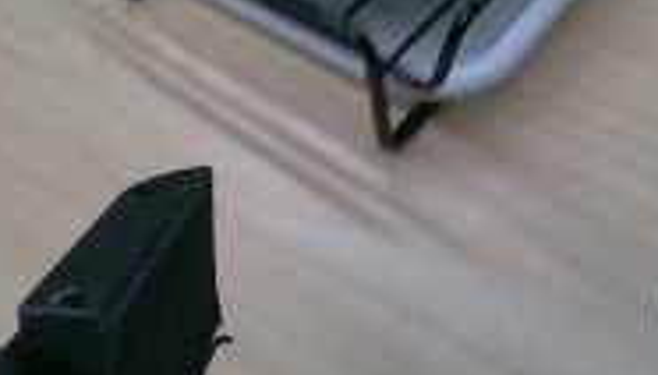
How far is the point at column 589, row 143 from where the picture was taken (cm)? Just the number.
19.2
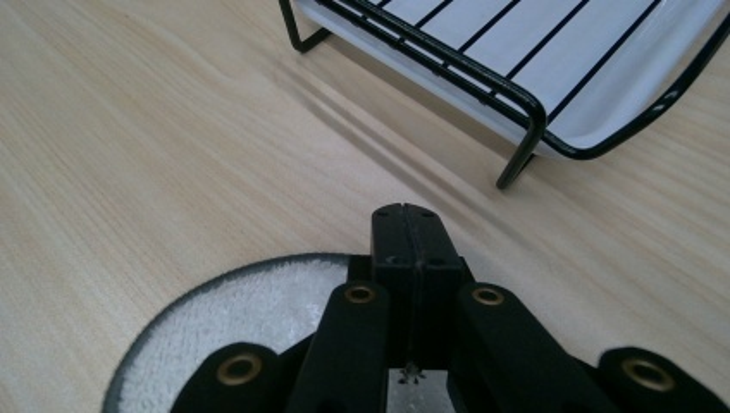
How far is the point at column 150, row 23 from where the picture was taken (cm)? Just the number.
17.7
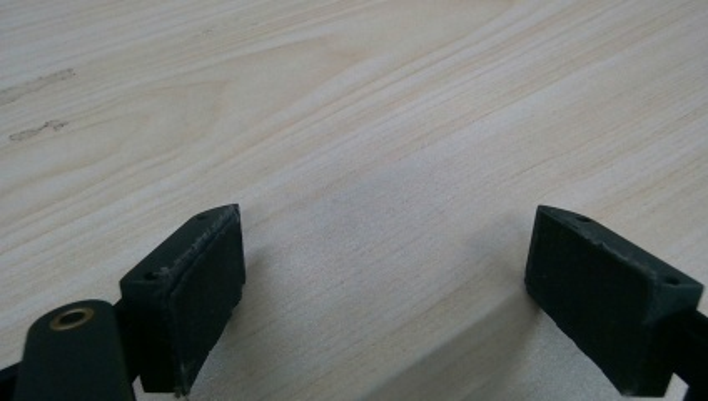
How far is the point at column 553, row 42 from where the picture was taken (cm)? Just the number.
15.5
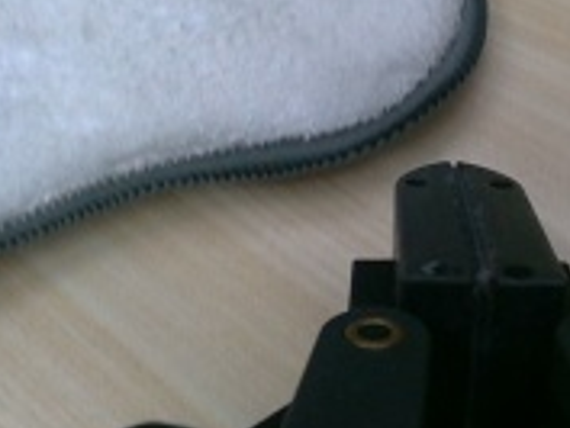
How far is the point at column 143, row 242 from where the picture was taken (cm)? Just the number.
14.2
